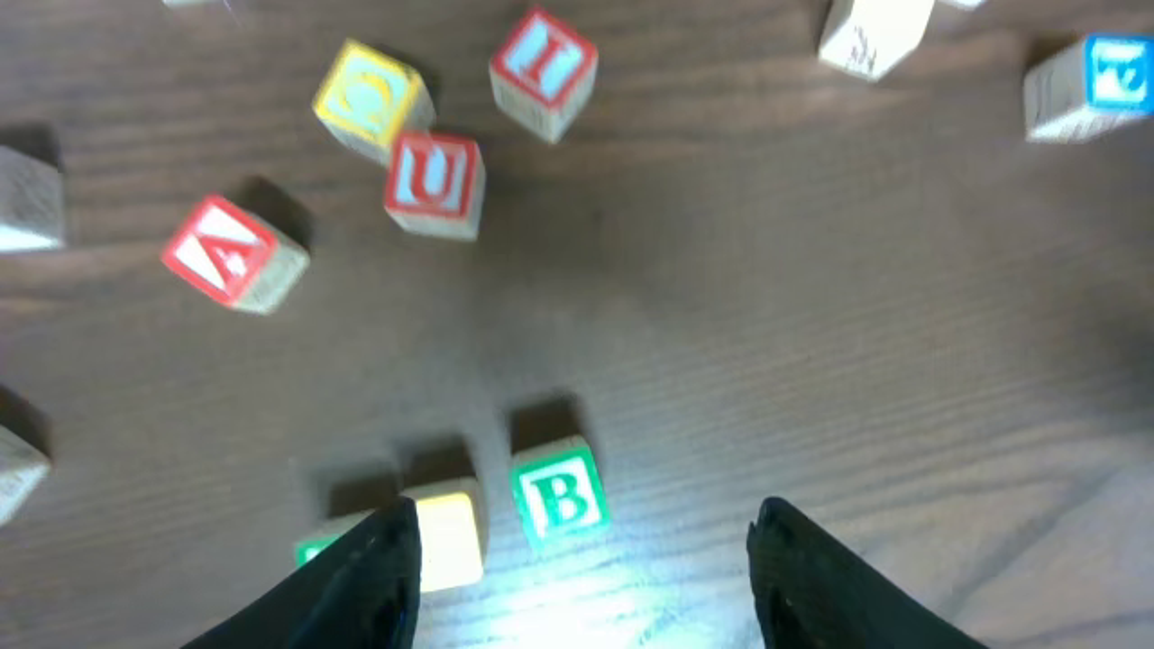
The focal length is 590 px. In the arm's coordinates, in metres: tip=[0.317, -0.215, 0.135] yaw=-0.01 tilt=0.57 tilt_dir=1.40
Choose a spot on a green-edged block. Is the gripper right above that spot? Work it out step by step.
Green-edged block: at (559, 494)
Where the gripper would land: (546, 453)
Gap right in the image ≈ 0.005 m
Gap up in the image ≈ -0.015 m
Image right, in the arm's axes = (cos(yaw), sin(yaw)) = (cos(-0.01), sin(-0.01)) = (1.000, -0.010)
Image up, in the arm's axes = (-sin(yaw), cos(yaw)) = (0.010, 1.000)
Move = gap right · image right + gap up · image up = 0.005 · (1.000, -0.010) + (-0.015) · (0.010, 1.000) = (0.005, -0.015) m
New position = tip + move = (0.317, -0.215) + (0.005, -0.015) = (0.322, -0.230) m
Length of the move = √(0.005² + (-0.015)²) = 0.016 m
Lined up (within 0.02 m)? 0.016 < 0.02, so yes
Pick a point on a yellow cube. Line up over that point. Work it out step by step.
Yellow cube: at (374, 101)
Where the gripper would land: (546, 453)
Gap right in the image ≈ -0.063 m
Gap up in the image ≈ 0.123 m
Image right, in the arm's axes = (cos(yaw), sin(yaw)) = (cos(-0.01), sin(-0.01)) = (1.000, -0.010)
Image up, in the arm's axes = (-sin(yaw), cos(yaw)) = (0.010, 1.000)
Move = gap right · image right + gap up · image up = -0.063 · (1.000, -0.010) + 0.123 · (0.010, 1.000) = (-0.062, 0.124) m
New position = tip + move = (0.317, -0.215) + (-0.062, 0.124) = (0.255, -0.091) m
Length of the move = √((-0.062)² + 0.124²) = 0.139 m
Lined up to begin with (within 0.02 m)? 0.139 ≥ 0.02, so no
